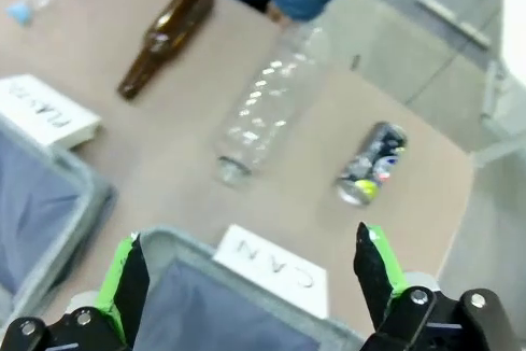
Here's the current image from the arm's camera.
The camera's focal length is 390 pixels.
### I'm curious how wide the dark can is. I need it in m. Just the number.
0.05

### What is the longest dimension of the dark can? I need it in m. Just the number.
0.13

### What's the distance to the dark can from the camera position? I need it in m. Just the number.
0.48

